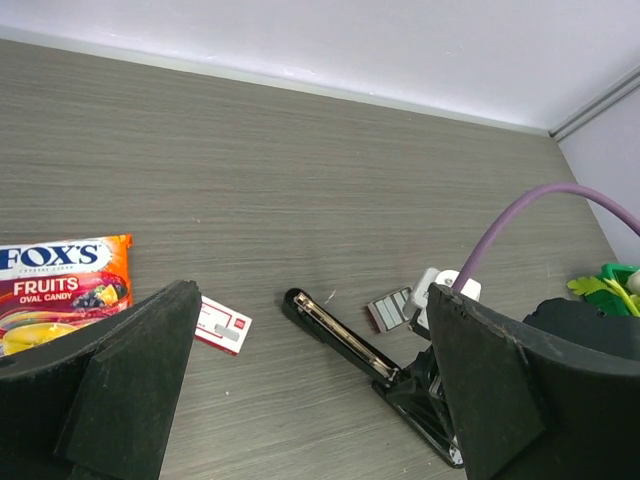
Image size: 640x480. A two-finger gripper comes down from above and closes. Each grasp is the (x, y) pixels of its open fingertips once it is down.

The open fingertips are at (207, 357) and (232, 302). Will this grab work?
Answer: Yes

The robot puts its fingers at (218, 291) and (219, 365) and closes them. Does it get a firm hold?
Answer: Yes

